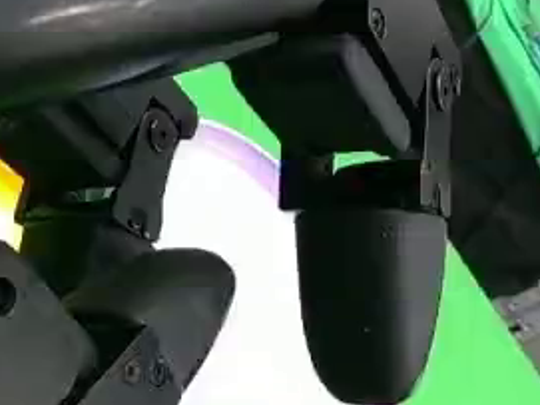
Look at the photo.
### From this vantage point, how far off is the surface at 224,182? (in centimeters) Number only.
40.7

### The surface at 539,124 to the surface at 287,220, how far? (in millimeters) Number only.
706

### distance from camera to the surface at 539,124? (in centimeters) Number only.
104.5

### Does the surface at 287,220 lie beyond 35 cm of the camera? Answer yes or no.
yes

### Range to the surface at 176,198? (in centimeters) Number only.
37.0

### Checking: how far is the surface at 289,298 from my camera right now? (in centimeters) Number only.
41.5

